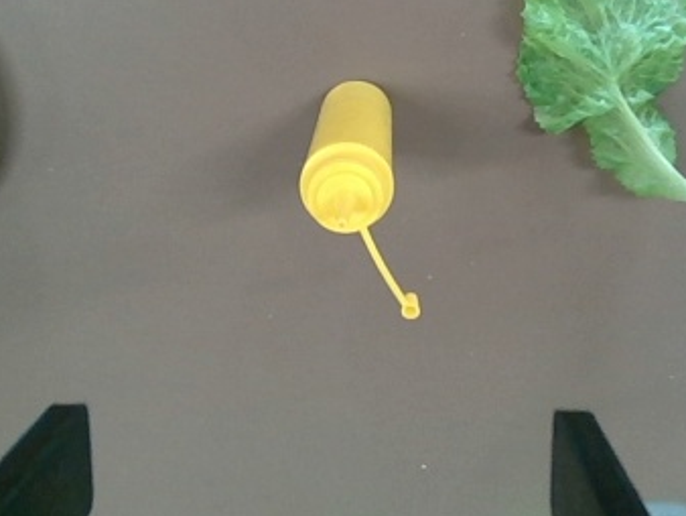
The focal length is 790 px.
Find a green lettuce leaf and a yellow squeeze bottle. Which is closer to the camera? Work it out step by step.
Green lettuce leaf: at (609, 66), depth ≈ 49.1 cm
Yellow squeeze bottle: at (346, 153), depth ≈ 39.1 cm
Depths: 39.1 < 49.1
Answer: yellow squeeze bottle
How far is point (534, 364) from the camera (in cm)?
59.2
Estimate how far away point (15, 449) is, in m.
0.130
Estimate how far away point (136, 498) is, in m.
0.640
